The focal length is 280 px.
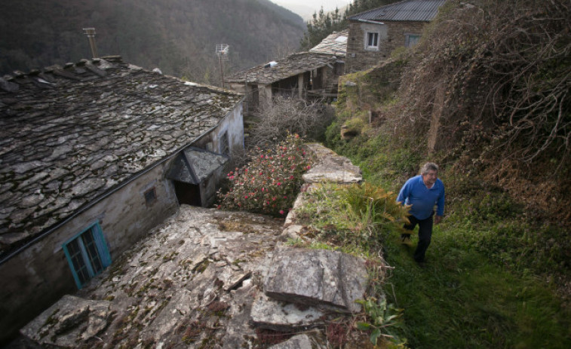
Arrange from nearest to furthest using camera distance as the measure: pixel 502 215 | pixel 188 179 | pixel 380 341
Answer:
pixel 380 341, pixel 502 215, pixel 188 179

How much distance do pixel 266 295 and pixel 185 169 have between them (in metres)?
5.80

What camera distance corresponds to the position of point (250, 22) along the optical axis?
5928 centimetres

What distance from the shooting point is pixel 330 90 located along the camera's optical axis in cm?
1964

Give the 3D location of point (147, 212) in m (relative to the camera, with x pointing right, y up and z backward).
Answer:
(-3.47, -0.97, -7.04)

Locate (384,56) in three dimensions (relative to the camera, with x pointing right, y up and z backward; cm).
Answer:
(576, 690, -1631)

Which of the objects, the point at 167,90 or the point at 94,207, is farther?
the point at 167,90

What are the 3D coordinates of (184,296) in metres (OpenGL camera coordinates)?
(-1.28, -1.55, -3.55)

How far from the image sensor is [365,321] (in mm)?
2324

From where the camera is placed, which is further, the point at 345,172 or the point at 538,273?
the point at 345,172

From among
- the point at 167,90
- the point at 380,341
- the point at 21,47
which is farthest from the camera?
the point at 21,47

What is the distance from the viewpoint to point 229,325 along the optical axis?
9.12ft

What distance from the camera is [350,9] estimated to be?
100.0ft

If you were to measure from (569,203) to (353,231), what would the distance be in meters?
3.34

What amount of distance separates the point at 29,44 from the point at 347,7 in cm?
3444

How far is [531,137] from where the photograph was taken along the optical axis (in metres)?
4.47

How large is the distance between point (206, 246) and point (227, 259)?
0.76 metres

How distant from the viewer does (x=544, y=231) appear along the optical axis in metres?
4.11

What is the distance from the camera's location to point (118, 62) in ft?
35.3

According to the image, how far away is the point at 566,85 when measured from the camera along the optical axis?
3.99 m

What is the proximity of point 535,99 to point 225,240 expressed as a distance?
18.4 ft

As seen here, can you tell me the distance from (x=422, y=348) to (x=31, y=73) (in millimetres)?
11201

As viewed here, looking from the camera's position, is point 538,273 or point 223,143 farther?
point 223,143
